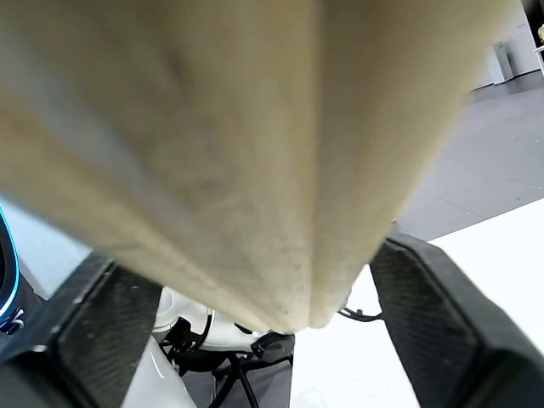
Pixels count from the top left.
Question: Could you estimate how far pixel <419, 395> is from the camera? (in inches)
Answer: 2.6

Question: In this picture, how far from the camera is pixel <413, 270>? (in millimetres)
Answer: 66

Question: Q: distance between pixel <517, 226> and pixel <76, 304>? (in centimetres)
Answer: 76.1

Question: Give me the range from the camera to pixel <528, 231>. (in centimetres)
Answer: 52.3

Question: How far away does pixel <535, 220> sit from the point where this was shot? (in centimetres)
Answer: 53.8

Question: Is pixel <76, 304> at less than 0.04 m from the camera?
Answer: no

